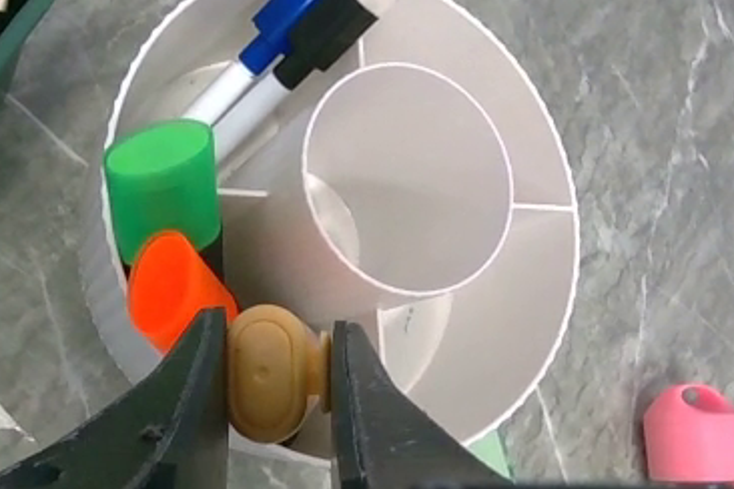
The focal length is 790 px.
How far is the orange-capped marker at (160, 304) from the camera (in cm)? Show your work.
Physical size ≈ 2.1 cm
Endpoints: (134, 325), (208, 266)
Apparent size = √((208 − 134)² + (325 − 266)²) = 95 px
Depth = focal length × physical size ÷ apparent size = 790 × 2.1 ÷ 95 = 17.5 cm
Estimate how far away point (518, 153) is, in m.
0.264
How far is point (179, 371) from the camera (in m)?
0.109
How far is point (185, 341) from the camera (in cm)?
12.1
